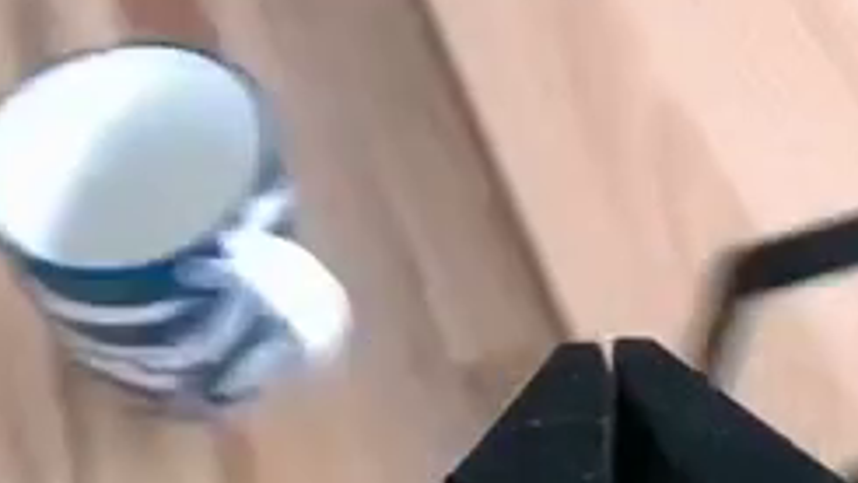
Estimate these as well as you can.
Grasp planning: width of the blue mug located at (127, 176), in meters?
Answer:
around 0.074 meters
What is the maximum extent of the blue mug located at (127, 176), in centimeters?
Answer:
around 11.7 centimeters
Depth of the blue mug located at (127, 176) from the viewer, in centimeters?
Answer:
around 34.1 centimeters
